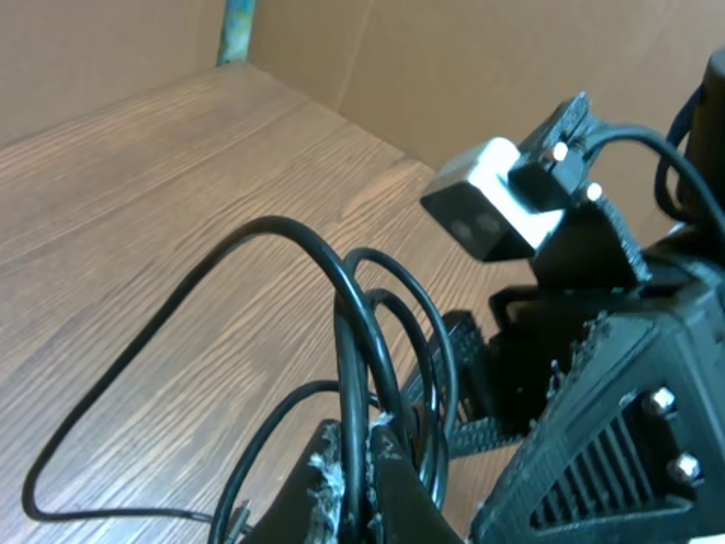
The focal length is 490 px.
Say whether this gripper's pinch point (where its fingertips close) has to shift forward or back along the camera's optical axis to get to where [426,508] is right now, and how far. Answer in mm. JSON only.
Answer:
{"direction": "back", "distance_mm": 34}

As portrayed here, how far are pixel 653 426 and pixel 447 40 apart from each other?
747 millimetres

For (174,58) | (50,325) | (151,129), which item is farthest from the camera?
(174,58)

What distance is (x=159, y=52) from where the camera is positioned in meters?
0.763

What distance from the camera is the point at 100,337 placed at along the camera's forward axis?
0.483m

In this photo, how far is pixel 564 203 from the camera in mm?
165

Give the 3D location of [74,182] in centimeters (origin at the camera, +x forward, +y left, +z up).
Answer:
(60.6, 35.7, 11.2)

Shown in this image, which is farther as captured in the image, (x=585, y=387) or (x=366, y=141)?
(x=366, y=141)

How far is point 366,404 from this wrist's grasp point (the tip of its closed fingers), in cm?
1.0

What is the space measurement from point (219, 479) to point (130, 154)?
0.462 metres

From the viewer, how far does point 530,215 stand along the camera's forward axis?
173mm

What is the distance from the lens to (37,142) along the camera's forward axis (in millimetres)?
631

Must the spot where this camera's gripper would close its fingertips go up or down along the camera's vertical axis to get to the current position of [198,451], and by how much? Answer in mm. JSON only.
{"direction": "down", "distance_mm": 127}

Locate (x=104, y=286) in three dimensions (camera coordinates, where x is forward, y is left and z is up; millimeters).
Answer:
(524, 275, -15)

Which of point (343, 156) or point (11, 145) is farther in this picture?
point (343, 156)

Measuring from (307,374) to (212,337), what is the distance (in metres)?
0.108

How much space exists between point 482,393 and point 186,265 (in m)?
0.447

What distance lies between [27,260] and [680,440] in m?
0.584

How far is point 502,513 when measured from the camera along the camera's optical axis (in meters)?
0.127

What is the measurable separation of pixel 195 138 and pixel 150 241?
0.745ft

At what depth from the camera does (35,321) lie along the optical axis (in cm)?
47.4

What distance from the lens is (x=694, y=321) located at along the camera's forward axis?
138 mm

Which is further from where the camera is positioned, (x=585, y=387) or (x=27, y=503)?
(x=27, y=503)

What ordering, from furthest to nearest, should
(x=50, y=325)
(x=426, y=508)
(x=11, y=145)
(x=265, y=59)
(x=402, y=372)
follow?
(x=265, y=59)
(x=11, y=145)
(x=402, y=372)
(x=50, y=325)
(x=426, y=508)

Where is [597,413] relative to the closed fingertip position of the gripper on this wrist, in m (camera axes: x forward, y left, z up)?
(0.037, -0.064, -0.004)

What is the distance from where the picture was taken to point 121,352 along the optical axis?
1.571ft

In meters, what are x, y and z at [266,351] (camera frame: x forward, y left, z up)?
(0.533, 0.104, -0.086)
